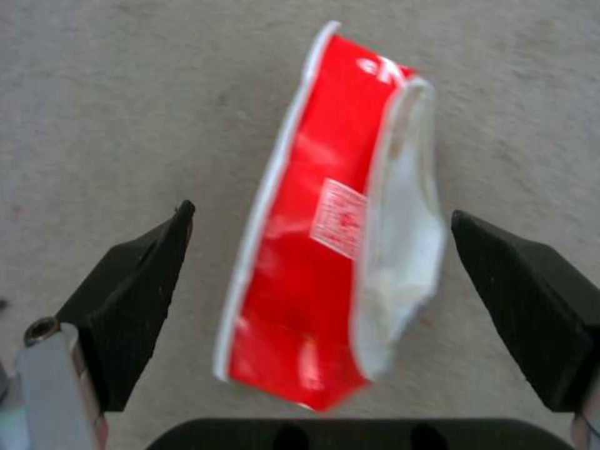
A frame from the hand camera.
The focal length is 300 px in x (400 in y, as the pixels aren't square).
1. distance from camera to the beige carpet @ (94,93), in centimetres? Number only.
18
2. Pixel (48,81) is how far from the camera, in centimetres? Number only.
18
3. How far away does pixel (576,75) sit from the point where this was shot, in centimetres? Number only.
18
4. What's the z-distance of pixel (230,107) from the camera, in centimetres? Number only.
17
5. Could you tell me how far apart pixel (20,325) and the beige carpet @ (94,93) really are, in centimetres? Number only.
10
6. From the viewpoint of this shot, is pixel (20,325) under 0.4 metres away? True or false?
True
